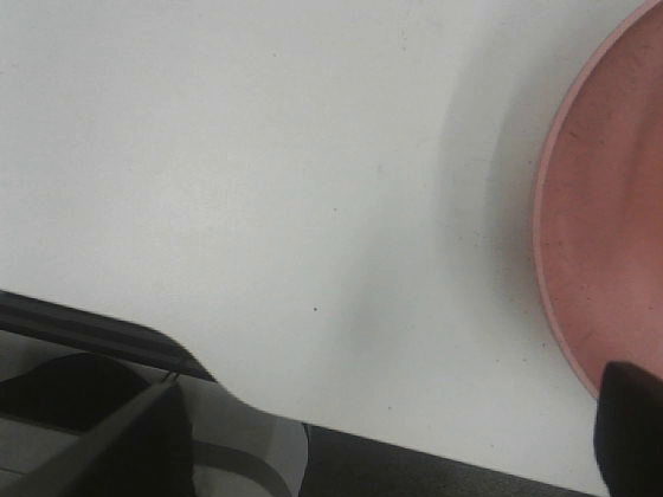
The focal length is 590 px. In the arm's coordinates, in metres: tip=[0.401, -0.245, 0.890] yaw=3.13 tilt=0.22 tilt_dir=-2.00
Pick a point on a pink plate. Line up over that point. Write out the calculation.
Pink plate: pixel (628, 296)
Spot straight below the gripper: (344, 282)
Offset right in the image ≈ 0.124 m
Offset up in the image ≈ -0.006 m
Image right, in the arm's axes = (cos(yaw), sin(yaw)) = (cos(3.13), sin(3.13)) = (-1.000, 0.012)
Image up, in the arm's axes = (-sin(yaw), cos(yaw)) = (-0.012, -1.000)
Move = offset right · image right + offset up · image up = 0.124 · (-1.000, 0.012) + (-0.006) · (-0.012, -1.000) = (-0.124, 0.007) m
New position = tip + move = (0.401, -0.245) + (-0.124, 0.007) = (0.277, -0.238) m
Distance to move = √((-0.124)² + 0.007²) = 0.124 m
Lined up to begin with (within 0.02 m)? 0.124 ≥ 0.02, so no
